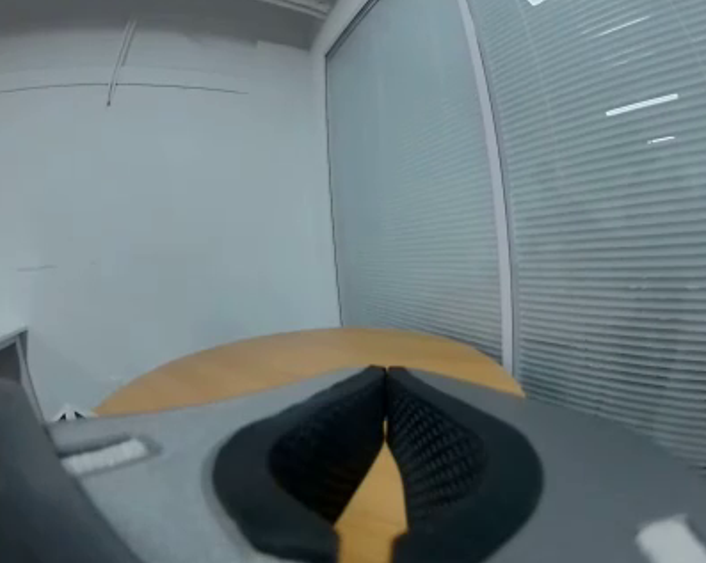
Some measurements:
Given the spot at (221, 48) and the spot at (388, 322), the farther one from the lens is the spot at (221, 48).
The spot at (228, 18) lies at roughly 4.6 feet from the camera.
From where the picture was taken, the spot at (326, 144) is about 5.2 feet away.
